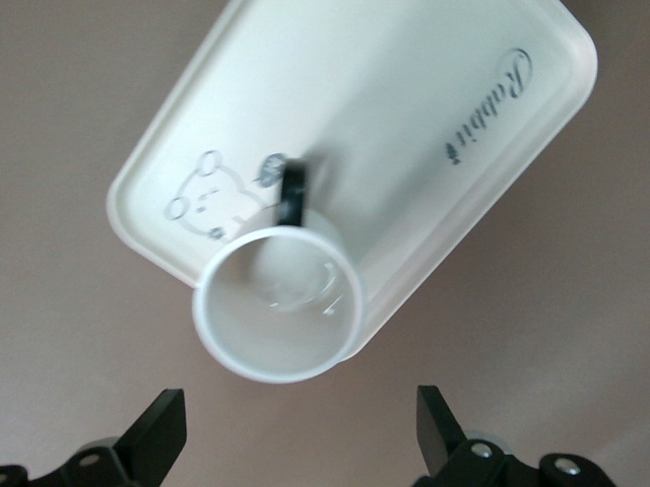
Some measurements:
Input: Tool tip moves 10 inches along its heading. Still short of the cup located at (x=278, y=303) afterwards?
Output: no
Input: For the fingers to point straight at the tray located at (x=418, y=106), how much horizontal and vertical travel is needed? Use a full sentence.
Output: For the TCP to aim directly at the tray located at (x=418, y=106), the required in-plane correction is 2.9 inches right and 6.0 inches up.
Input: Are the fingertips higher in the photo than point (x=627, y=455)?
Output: Yes.
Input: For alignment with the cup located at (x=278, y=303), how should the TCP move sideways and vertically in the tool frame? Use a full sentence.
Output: The horizontal and vertical correction to target the cup located at (x=278, y=303) is 1.1 inches left and 0.2 inches up.
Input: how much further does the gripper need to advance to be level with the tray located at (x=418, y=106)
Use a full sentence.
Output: Measured along the approach axis, the fingertips are short of the tray located at (x=418, y=106) by 4.9 inches.
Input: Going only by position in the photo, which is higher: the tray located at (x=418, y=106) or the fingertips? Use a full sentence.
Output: In the photo, the tray located at (x=418, y=106) appears higher than the fingertips.
